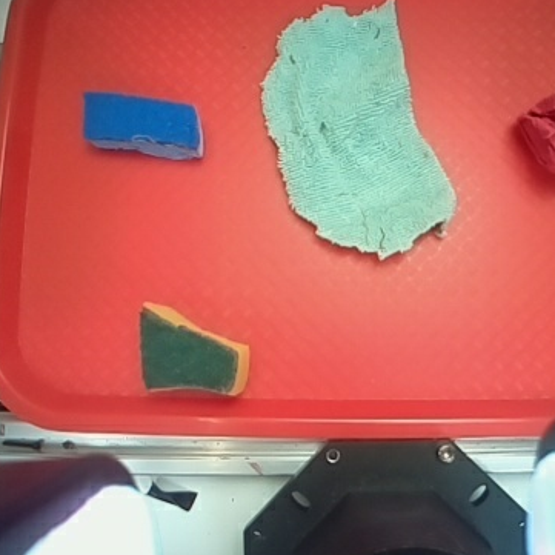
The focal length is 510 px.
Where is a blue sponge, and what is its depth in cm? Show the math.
Location: (142, 125)
Opposite edges: (140, 153), (148, 97)
Size in pixels = √((148 − 140)² + (153 − 97)²) = 57 px
Real size ≈ 3.1 cm
Depth = focal length × real size ÷ size in pixels = 510 × 3.1 ÷ 57 = 27.7 cm
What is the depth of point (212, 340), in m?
0.26
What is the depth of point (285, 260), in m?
0.28
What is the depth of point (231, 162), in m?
0.29
